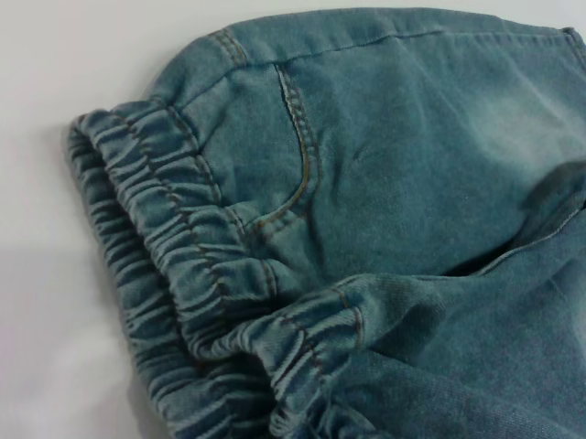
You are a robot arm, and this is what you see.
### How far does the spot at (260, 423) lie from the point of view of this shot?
About 195 mm.

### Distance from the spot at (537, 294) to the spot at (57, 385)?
About 250 mm.

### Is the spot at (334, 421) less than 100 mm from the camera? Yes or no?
No.

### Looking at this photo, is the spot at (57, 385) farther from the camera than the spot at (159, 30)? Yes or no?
No.

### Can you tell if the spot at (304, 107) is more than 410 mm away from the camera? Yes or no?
No.

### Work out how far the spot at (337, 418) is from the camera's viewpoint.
About 207 mm.

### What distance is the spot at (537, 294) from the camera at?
About 313 mm.

